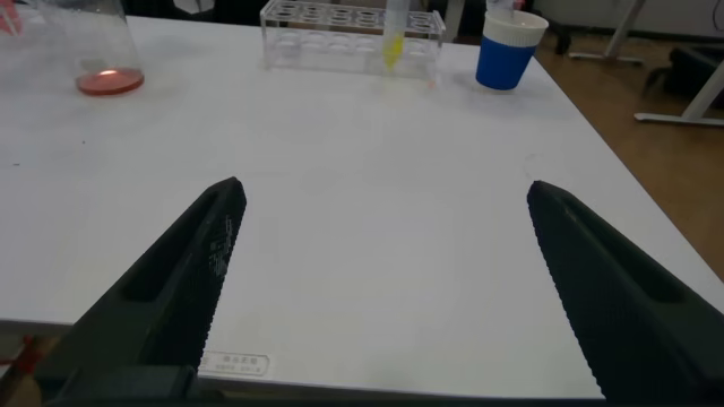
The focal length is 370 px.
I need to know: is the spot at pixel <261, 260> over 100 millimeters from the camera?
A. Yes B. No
A
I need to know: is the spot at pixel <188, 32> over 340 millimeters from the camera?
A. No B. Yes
B
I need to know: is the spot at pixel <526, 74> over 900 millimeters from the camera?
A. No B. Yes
A
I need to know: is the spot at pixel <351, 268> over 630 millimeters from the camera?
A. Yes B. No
B
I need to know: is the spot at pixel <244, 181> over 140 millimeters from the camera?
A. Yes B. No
A
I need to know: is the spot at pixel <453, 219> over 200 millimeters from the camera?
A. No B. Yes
B
